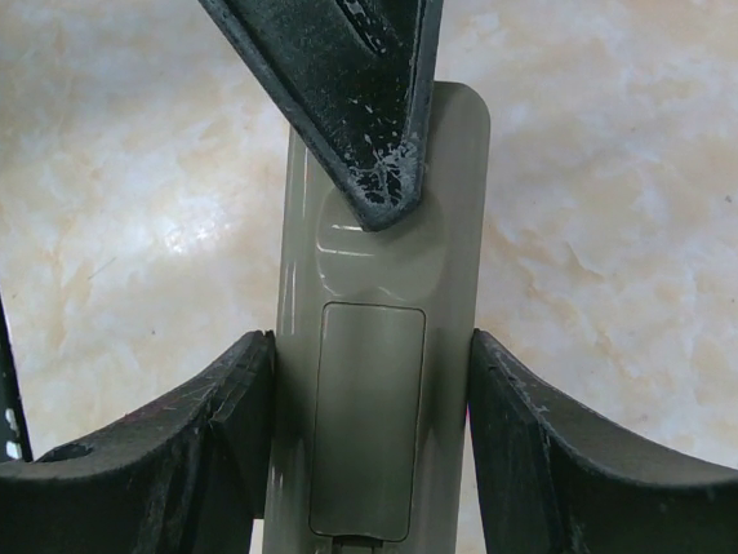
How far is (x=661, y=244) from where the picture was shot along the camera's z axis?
0.964ft

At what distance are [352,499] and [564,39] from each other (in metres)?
0.301

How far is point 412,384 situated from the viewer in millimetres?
127

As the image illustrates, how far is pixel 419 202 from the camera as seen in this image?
12.6 cm

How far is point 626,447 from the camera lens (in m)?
0.077

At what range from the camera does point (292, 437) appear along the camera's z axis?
5.13 inches

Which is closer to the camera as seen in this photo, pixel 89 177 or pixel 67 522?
pixel 67 522

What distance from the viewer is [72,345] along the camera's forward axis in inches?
12.12

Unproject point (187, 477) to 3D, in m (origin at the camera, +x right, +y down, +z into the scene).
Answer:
(-0.026, 0.028, 0.080)

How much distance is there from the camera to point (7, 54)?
1.165ft

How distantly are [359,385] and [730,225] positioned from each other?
0.264 metres

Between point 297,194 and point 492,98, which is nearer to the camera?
point 297,194

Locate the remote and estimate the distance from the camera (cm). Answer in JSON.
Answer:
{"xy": [374, 397], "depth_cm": 12.7}

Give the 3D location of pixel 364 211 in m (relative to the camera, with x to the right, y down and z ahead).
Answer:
(-0.001, -0.014, 0.119)

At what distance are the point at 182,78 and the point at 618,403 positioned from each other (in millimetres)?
309

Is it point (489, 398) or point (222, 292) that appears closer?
point (489, 398)

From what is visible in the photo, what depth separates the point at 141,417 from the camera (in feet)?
0.299

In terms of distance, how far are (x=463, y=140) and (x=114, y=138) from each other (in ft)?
0.903
